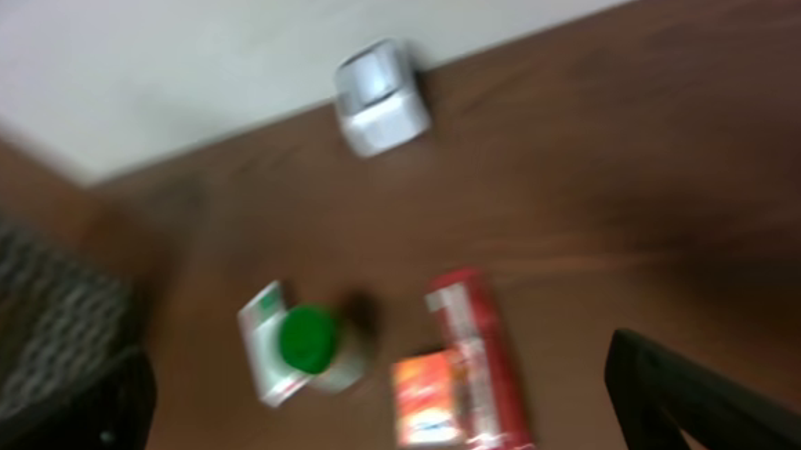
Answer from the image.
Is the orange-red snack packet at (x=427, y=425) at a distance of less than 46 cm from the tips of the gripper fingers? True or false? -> True.
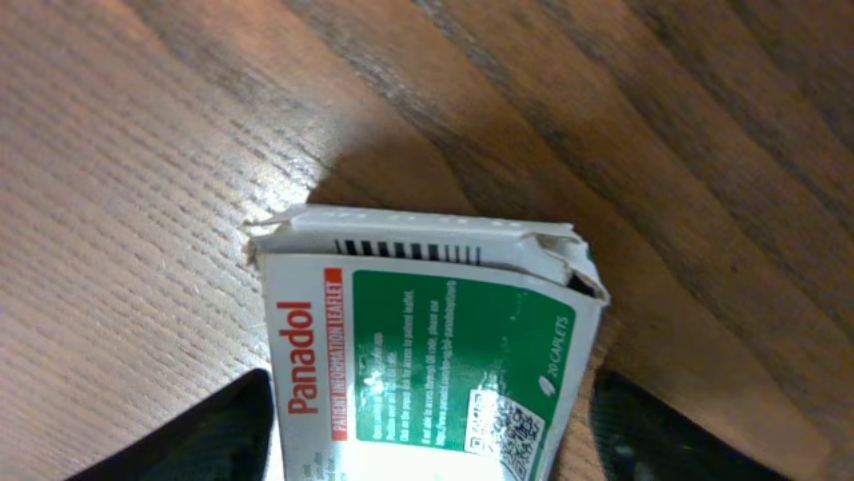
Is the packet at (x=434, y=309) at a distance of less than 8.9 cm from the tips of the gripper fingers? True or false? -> True.
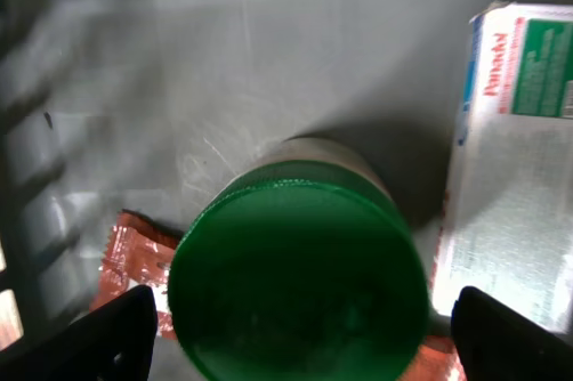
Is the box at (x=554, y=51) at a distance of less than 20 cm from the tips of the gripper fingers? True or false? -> True.
